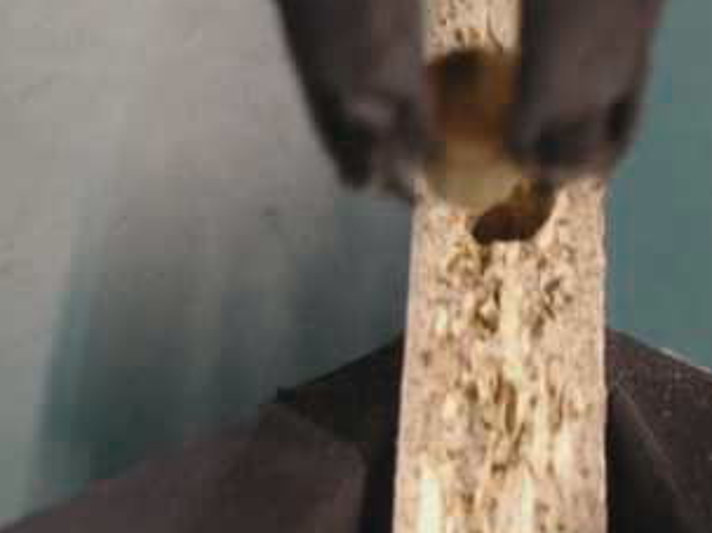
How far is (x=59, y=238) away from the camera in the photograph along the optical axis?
211mm

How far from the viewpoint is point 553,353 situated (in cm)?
13.4

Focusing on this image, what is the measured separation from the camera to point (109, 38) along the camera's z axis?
0.750 ft

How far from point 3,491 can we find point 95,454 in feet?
0.040

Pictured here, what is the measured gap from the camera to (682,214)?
20.4cm

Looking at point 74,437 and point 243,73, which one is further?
point 243,73

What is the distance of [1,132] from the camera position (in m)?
0.222

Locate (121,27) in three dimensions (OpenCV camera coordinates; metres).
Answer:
(-0.035, -0.036, 0.230)

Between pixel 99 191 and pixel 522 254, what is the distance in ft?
0.315

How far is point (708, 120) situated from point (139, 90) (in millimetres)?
83

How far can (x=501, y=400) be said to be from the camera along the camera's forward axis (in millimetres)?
129

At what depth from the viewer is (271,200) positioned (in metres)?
0.211

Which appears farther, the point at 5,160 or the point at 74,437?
the point at 5,160

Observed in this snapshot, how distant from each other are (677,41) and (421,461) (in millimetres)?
103

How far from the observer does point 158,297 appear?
20.5 cm

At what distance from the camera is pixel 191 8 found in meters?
0.230

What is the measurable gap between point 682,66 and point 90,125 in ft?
0.284

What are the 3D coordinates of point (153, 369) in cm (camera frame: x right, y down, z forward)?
(-2.7, 1.4, 19.9)

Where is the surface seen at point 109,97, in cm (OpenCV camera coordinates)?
(-3.6, -2.5, 22.3)
